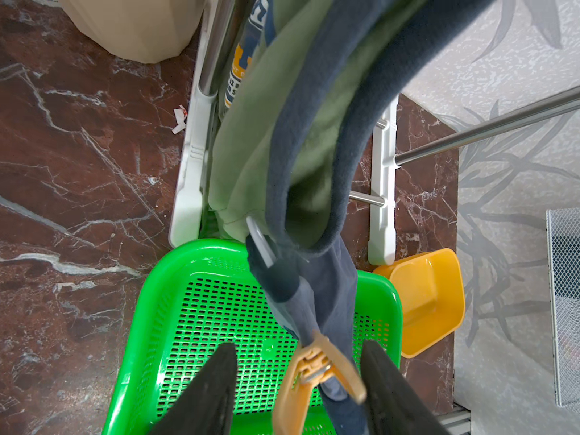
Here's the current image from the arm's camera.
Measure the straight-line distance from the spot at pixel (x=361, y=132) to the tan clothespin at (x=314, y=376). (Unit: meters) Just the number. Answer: 0.095
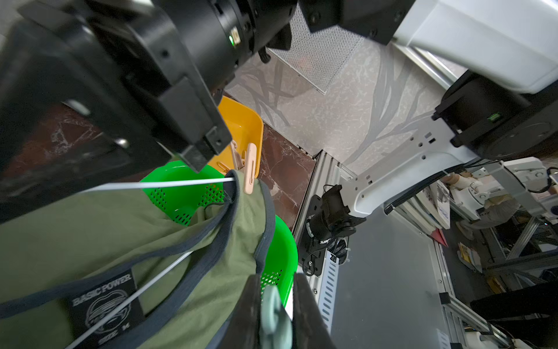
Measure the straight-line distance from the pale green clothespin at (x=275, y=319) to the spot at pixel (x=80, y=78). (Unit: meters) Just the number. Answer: 0.107
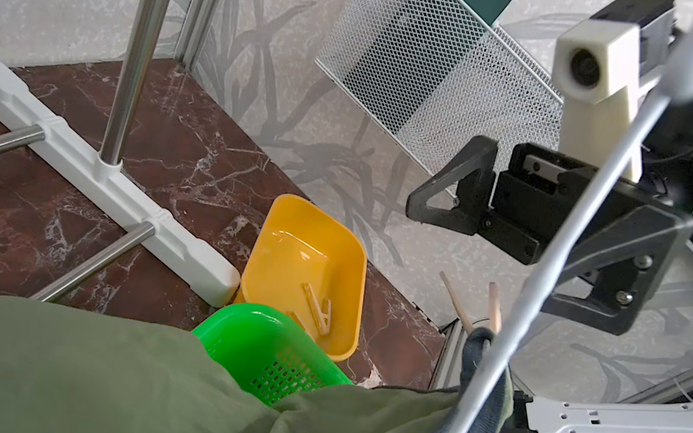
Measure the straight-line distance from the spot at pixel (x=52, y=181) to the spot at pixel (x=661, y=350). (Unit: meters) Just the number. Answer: 0.922
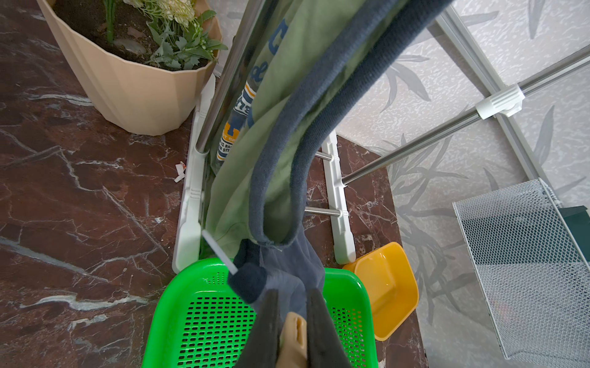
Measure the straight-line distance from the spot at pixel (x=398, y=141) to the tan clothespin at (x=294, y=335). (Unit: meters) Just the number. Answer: 0.895
